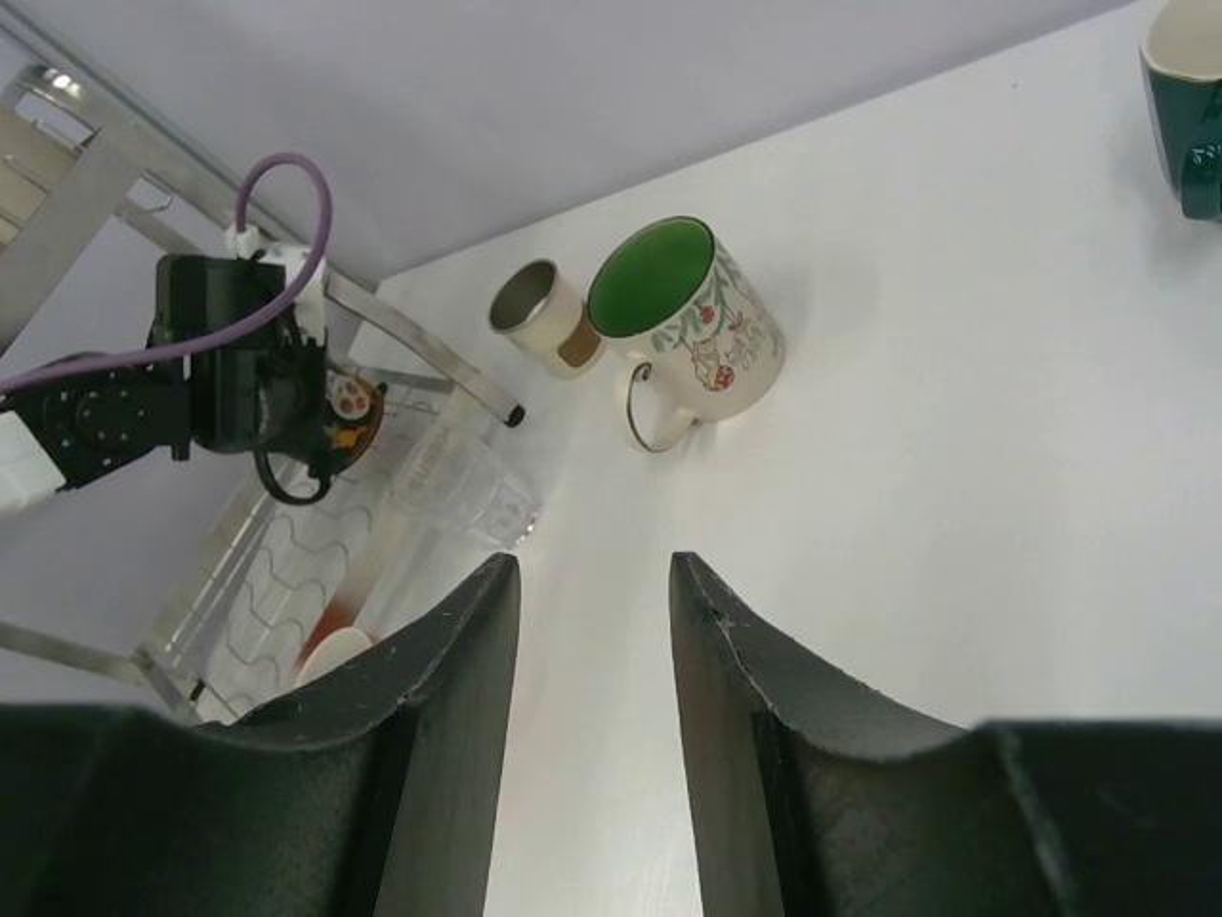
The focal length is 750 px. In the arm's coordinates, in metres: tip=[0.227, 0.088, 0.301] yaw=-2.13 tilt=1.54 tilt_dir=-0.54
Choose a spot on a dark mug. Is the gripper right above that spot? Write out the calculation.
Dark mug: pixel (1180, 48)
Where the gripper would land: (956, 828)
Offset right in the picture ≈ 0.213 m
Offset up in the picture ≈ 0.294 m
Picture right, in the arm's axes = (cos(yaw), sin(yaw)) = (cos(-2.13), sin(-2.13)) = (-0.531, -0.848)
Picture up, in the arm's axes = (-sin(yaw), cos(yaw)) = (0.848, -0.531)
Move = offset right × picture right + offset up × picture up = 0.213 × (-0.531, -0.848) + 0.294 × (0.848, -0.531) = (0.136, -0.337) m
New position = tip + move = (0.227, 0.088) + (0.136, -0.337) = (0.363, -0.249) m
Distance to move = √(0.136² + (-0.337)²) = 0.363 m
Lined up (within 0.02 m)? 0.363 ≥ 0.02, so no
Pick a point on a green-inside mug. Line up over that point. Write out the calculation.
Green-inside mug: pixel (673, 344)
Where the gripper would land: (956, 828)
Offset right in the picture ≈ -0.076 m
Offset up in the picture ≈ 0.278 m
Picture right, in the arm's axes = (cos(yaw), sin(yaw)) = (cos(-2.13), sin(-2.13)) = (-0.531, -0.848)
Picture up, in the arm's axes = (-sin(yaw), cos(yaw)) = (0.848, -0.531)
Move = offset right × picture right + offset up × picture up = -0.076 × (-0.531, -0.848) + 0.278 × (0.848, -0.531) = (0.276, -0.083) m
New position = tip + move = (0.227, 0.088) + (0.276, -0.083) = (0.503, 0.005) m
Distance to move = √(0.276² + (-0.083)²) = 0.288 m
Lined up before moving (within 0.02 m)? 0.288 ≥ 0.02, so no
